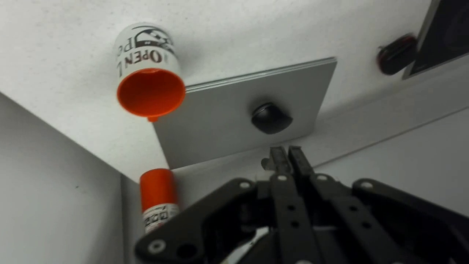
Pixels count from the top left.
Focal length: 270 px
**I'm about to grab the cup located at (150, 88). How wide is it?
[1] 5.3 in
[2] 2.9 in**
2

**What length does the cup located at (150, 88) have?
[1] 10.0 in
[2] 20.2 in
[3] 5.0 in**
3

